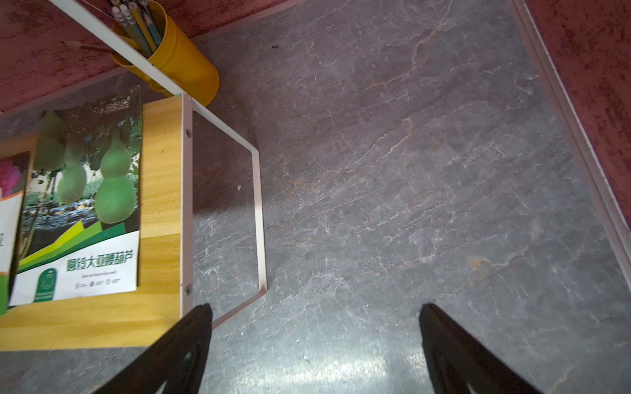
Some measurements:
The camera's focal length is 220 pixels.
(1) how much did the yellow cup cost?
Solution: can't tell from the photo
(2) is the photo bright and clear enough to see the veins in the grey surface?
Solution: yes, clear enough
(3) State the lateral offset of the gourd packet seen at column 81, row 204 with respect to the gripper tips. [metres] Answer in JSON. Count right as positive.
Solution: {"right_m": -0.210}
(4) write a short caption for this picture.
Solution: a wooden rack with printed packets lies near a yellow cup of pencils on a grey marbled surface.
